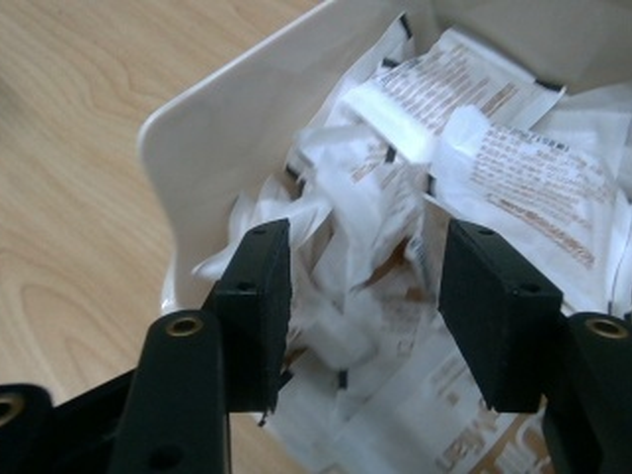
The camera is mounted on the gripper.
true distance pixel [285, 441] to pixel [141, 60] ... 27.9 cm
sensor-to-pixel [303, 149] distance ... 12.8 cm
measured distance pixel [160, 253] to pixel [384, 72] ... 13.8 cm
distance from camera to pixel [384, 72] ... 14.7 cm
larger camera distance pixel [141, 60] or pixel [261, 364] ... pixel [141, 60]
